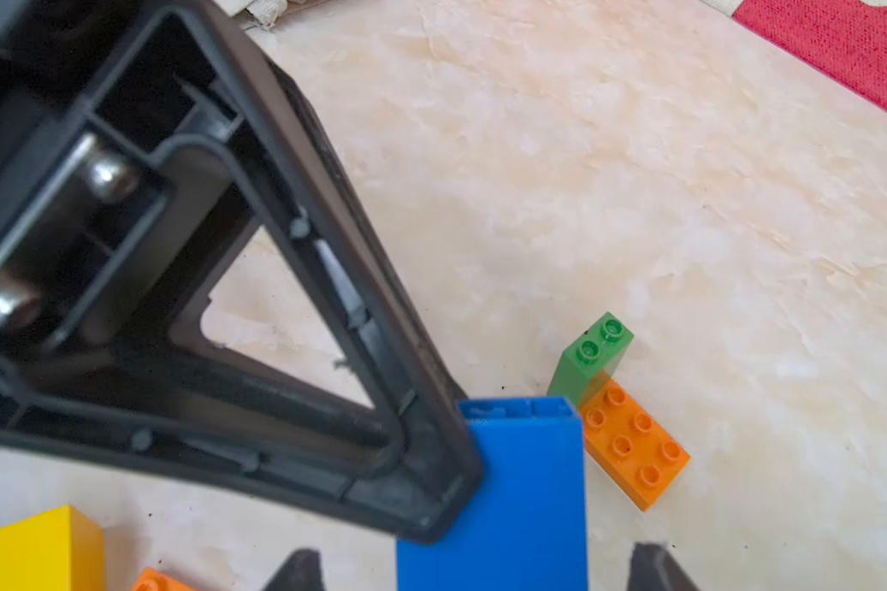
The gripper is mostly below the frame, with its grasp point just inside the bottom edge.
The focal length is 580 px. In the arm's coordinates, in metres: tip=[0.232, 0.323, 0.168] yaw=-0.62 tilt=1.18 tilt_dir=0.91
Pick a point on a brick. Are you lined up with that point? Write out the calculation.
Brick: pixel (494, 542)
Where the gripper would land, going straight down: (473, 583)
Error right in the picture ~ 0.001 m
Error up in the picture ~ 0.003 m
Picture right, in the arm's axes = (cos(yaw), sin(yaw)) = (cos(-0.62), sin(-0.62)) = (0.814, -0.581)
Picture up, in the arm's axes = (-sin(yaw), cos(yaw)) = (0.581, 0.814)
Move = error right * picture right + error up * picture up = 0.001 * (0.814, -0.581) + 0.003 * (0.581, 0.814) = (0.003, 0.002) m
Goal = tip + move = (0.232, 0.323) + (0.003, 0.002) = (0.235, 0.325) m
Length of the move = sqrt(0.003**2 + 0.002**2) = 0.004 m
Lined up (within 0.02 m)? 0.004 < 0.02, so yes
